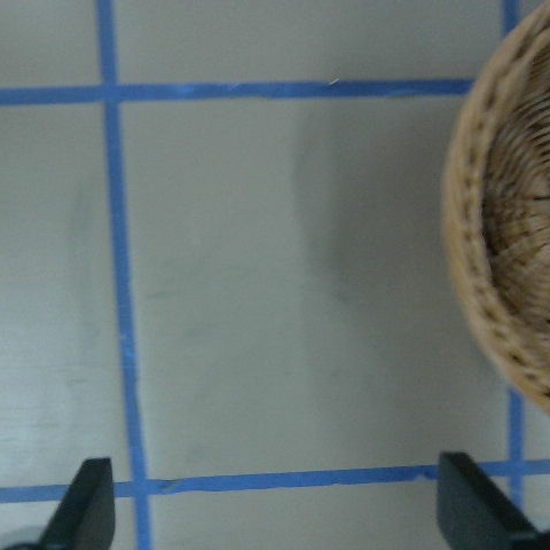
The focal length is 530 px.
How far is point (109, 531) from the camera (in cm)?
14.0
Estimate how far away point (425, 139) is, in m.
0.314
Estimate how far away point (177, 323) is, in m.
0.317
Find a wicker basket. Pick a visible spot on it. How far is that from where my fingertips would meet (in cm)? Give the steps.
Where the fingertips would meet: at (272, 470), depth ≈ 16.0 cm
Wicker basket: at (521, 163), depth ≈ 31.3 cm
Forward = object depth - fingertip depth = 31.3 - 16.0 = 15.3 cm
Right of the fingertips ≈ 15.8 cm
Down from the fingertips ≈ -12.4 cm
Straight-line distance = sqrt(forward^2 + right^2 + down^2) = sqrt(15.3^2 + 15.8^2 + (-12.4)^2) = 25.2 cm
